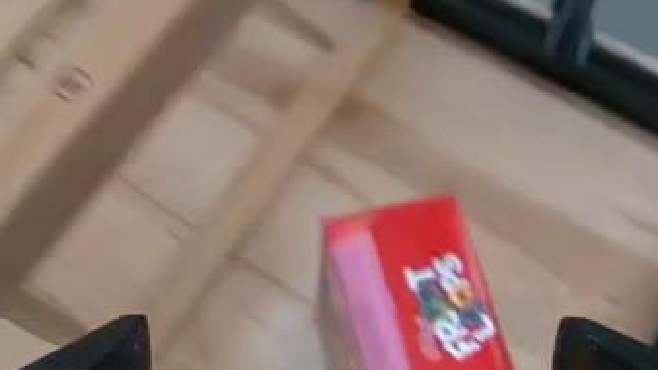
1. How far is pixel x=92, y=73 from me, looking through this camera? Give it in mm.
163 mm.
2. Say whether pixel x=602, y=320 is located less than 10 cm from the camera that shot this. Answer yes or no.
No.
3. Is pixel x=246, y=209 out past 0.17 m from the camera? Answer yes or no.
Yes.
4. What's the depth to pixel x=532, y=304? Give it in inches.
12.3 in.
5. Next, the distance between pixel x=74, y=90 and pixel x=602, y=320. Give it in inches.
10.3 in.
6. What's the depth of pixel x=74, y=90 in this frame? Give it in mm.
161 mm.
